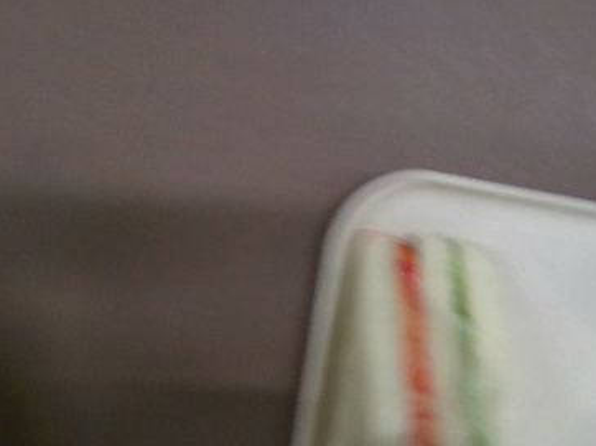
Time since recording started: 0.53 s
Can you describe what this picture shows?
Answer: A blurry view of a layered sandwich in a white, round-cornered tray on a plain brownish-grey surface.
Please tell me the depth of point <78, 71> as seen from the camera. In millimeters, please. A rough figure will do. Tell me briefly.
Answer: 246 mm.
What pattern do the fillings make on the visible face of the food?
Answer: Red and green stripes
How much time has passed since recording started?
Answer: 0.53 s
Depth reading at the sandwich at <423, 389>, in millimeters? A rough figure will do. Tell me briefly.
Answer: The depth is 211 mm.
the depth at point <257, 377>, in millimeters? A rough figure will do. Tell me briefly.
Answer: The camera is 257 mm from point <257, 377>.
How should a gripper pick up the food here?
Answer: Grip it gently from the sides so the soft layers aren't squashed.
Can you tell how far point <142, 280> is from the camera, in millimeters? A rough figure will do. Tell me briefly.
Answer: That's 254 mm.
